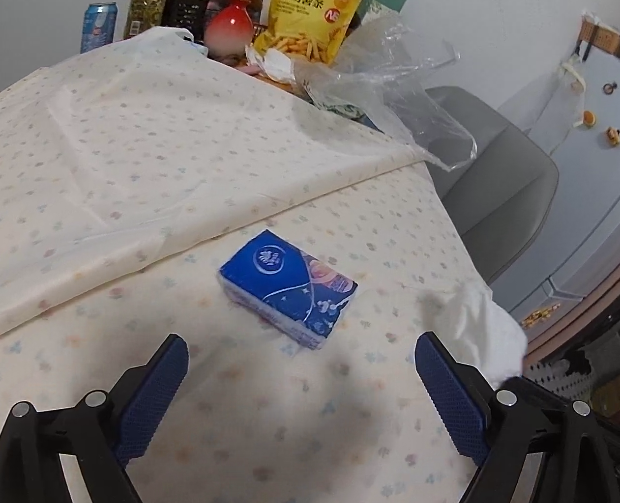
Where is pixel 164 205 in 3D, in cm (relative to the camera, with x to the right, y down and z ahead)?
(-10.1, -3.3, 19.1)

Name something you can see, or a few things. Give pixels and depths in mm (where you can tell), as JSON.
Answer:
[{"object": "blue tissue pack", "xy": [288, 288], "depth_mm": 166}, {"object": "can", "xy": [99, 33], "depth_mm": 319}, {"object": "clear plastic bag", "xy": [394, 82]}, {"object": "yellow chip bag", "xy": [310, 3], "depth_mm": 475}]

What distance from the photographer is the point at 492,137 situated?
0.596 m

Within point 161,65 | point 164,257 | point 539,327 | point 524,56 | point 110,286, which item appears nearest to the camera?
point 110,286

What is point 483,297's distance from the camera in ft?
0.595

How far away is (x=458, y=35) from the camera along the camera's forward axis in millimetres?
680

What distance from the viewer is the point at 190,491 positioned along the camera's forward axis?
95 millimetres

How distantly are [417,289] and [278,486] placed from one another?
0.614ft

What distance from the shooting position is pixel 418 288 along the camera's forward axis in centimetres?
24.5

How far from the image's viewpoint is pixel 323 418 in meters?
0.144

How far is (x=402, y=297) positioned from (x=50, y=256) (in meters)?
0.245

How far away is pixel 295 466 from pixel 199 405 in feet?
0.184

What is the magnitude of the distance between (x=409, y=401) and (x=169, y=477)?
5.73 inches

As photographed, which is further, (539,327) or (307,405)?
(539,327)

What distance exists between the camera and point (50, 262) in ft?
0.390

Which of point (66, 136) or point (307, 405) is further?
point (66, 136)

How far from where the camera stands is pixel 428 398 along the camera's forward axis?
6.84 inches

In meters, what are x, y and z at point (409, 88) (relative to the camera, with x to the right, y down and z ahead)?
(0.159, -0.258, 0.413)
